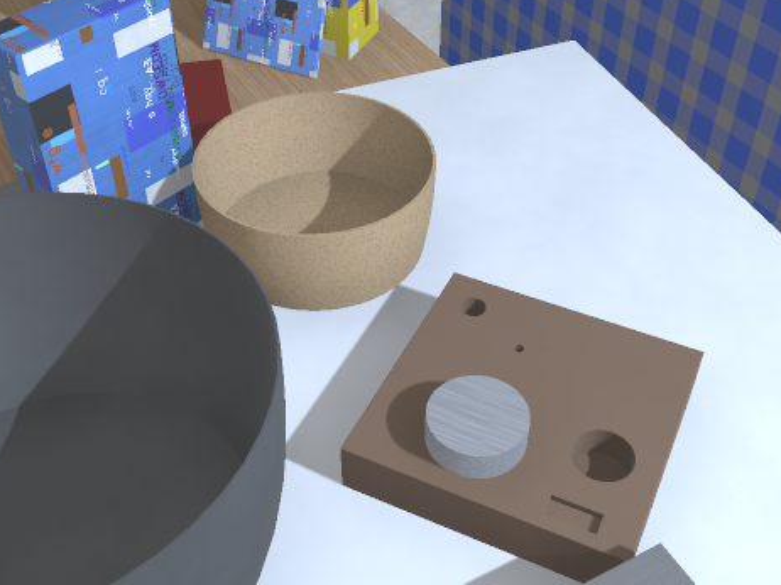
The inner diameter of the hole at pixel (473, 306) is 1.4 cm.
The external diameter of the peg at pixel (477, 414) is 4.9 cm.
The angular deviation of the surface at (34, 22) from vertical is 90 deg.
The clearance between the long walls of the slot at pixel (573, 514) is 1.1 cm.
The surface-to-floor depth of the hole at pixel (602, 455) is 1.8 cm.
